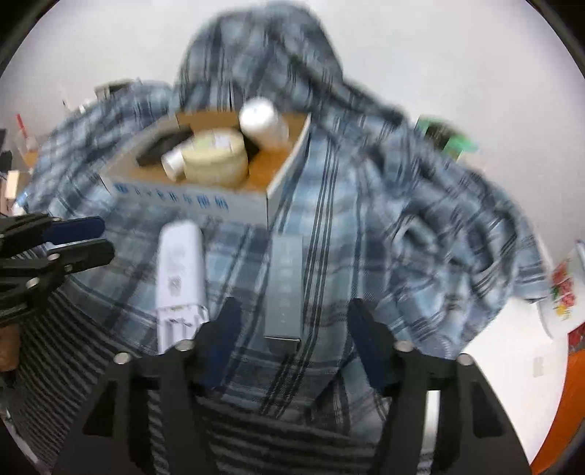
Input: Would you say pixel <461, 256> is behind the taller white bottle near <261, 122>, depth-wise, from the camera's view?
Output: no
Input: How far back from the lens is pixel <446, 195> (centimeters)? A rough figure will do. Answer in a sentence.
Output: The distance from the camera to pixel <446, 195> is 20 cm.
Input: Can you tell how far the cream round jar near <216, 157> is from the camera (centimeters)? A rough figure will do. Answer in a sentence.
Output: From where the picture was taken, the cream round jar near <216, 157> is about 20 cm away.
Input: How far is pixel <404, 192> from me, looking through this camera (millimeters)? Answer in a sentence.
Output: Pixel <404, 192> sits 238 mm from the camera.
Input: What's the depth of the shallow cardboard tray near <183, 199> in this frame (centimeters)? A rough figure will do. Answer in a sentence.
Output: The shallow cardboard tray near <183, 199> appears at a camera distance of 20 cm.
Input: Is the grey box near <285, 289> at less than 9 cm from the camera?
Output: no
